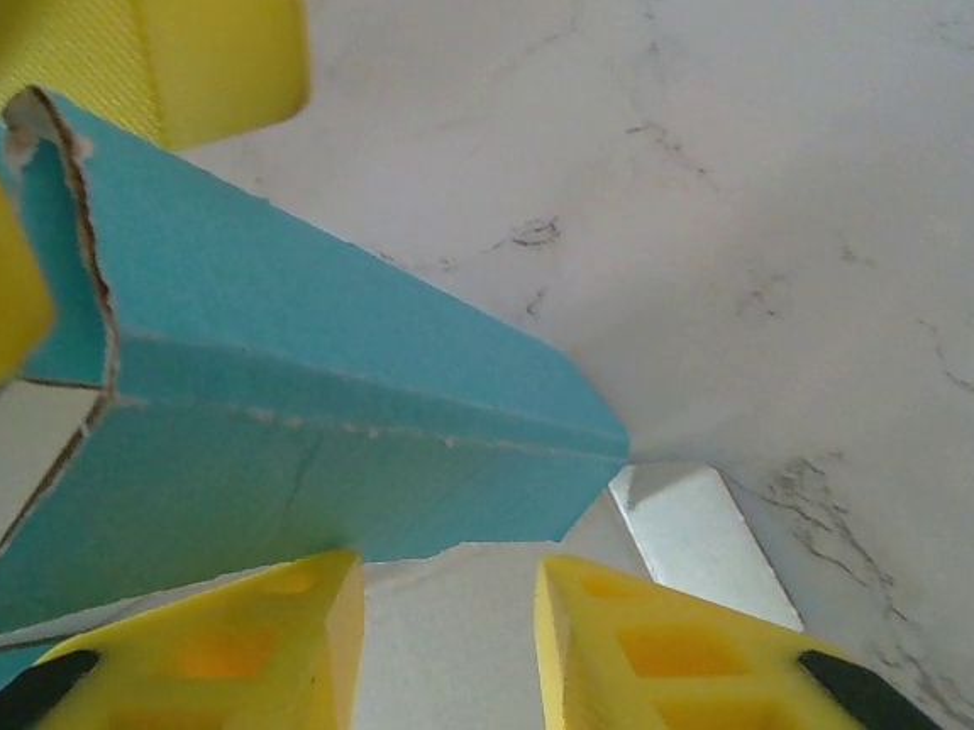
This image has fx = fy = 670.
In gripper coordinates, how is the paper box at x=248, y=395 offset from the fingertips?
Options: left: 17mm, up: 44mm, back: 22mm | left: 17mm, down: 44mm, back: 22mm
left: 17mm, up: 44mm, back: 22mm
